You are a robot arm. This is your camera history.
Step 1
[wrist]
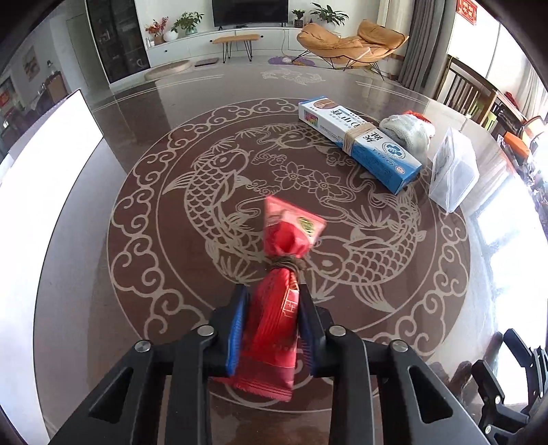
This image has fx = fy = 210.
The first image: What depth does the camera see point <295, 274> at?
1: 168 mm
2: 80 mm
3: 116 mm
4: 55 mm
3

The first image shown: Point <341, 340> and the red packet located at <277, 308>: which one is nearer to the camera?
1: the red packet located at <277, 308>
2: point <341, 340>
2

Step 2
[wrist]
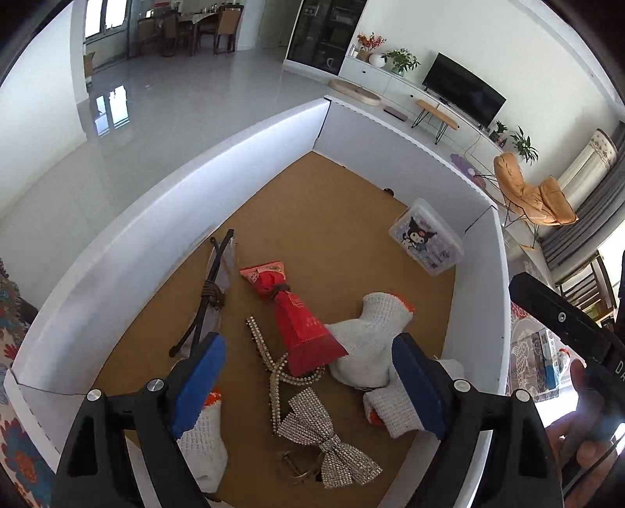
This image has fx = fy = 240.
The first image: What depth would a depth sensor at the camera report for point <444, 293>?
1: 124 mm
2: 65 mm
1

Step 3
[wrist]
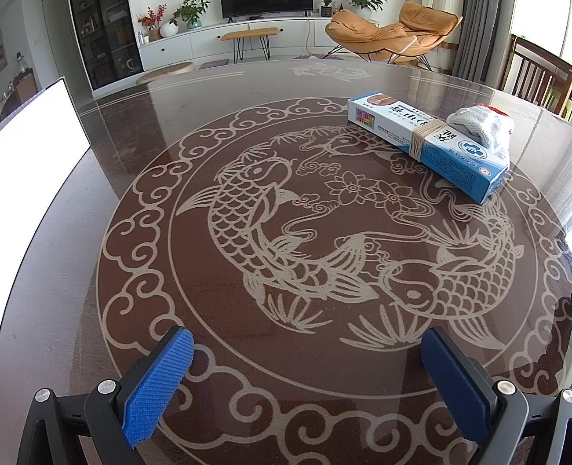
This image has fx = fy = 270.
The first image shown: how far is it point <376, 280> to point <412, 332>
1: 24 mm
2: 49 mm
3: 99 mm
2

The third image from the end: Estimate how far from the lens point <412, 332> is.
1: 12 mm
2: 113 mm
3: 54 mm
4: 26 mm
2

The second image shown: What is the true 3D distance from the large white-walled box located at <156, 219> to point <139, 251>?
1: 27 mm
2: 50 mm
1

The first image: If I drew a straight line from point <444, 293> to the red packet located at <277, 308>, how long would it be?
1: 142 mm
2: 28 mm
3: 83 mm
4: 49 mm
1

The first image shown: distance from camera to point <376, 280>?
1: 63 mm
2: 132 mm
2

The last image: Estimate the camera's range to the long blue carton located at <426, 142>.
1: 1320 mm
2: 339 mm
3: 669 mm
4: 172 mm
4

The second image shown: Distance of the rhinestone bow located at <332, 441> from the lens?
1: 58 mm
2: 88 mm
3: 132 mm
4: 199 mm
3

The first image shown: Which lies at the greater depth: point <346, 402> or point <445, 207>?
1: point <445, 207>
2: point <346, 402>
1

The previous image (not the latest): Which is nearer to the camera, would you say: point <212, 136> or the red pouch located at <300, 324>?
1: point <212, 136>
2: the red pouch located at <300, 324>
2

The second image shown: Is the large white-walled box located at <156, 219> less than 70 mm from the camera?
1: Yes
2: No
2

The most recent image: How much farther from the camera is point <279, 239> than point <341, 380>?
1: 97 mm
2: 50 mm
2

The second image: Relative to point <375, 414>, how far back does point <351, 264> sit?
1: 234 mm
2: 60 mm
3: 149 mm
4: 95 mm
4

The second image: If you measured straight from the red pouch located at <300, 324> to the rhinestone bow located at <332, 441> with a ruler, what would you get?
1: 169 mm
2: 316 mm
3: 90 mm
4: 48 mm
3

